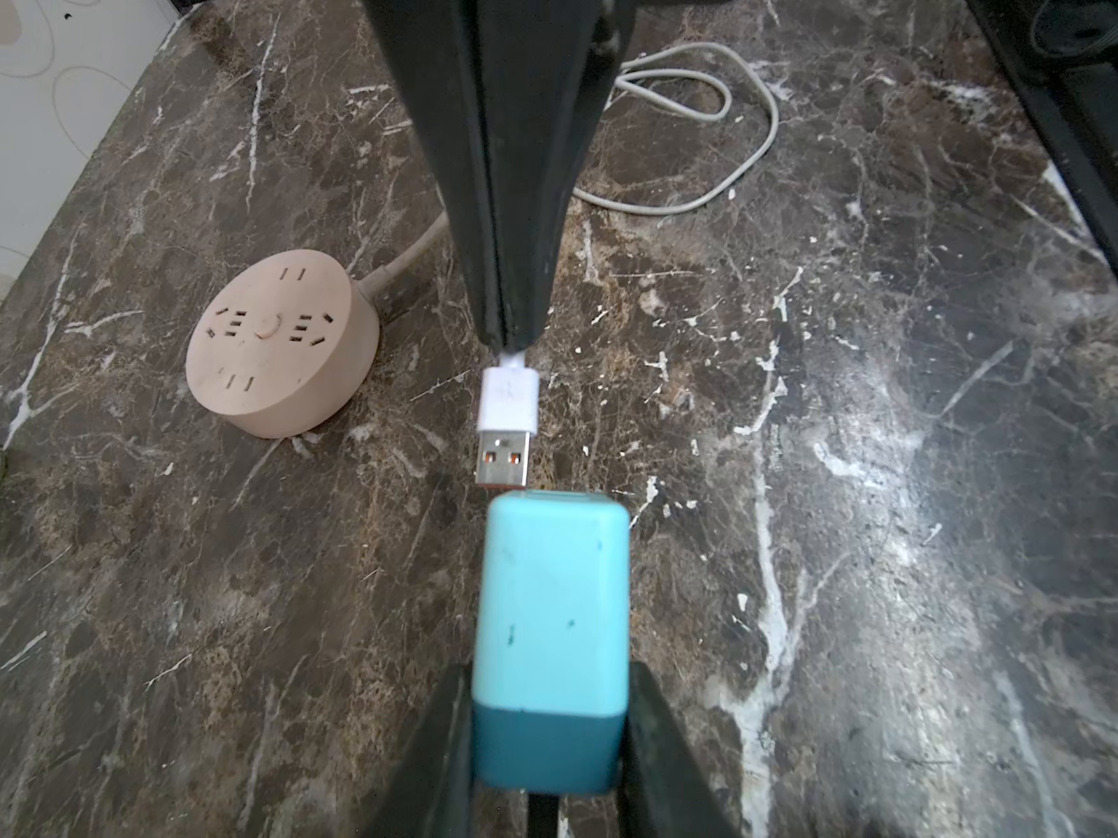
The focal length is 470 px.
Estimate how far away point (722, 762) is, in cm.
16.1
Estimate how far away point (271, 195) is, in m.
0.356
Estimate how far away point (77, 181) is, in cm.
47.1
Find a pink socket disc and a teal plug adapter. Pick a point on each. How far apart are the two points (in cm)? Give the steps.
Pink socket disc: pixel (281, 340), depth ≈ 24.8 cm
Teal plug adapter: pixel (551, 603), depth ≈ 7.9 cm
Offset in the image plane ≈ 15.5 cm
Depth offset = 24.8 - 7.9 = 16.9 cm
Distance = √(offset in the image plane² + depth offset²) = √(15.5² + 16.9²) = 22.9 cm
